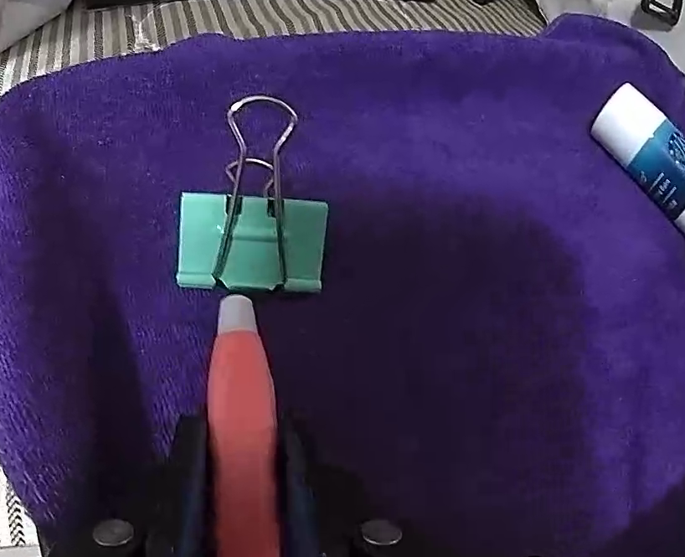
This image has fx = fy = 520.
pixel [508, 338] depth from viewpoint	15.9 cm.
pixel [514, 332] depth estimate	16.1 cm.
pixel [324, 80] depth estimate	17.9 cm.
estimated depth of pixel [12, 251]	10.5 cm.
